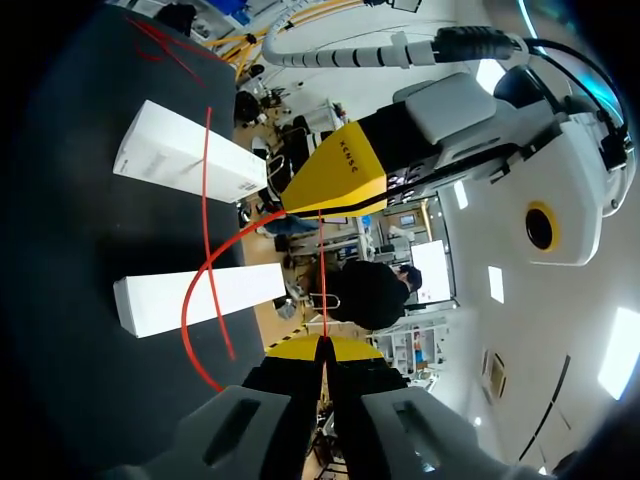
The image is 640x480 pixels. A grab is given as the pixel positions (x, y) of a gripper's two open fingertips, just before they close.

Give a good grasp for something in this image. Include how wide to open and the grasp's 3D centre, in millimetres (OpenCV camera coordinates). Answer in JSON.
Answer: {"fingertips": [[164, 293], [203, 299]], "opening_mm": 48, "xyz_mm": [-139, 51, 170]}

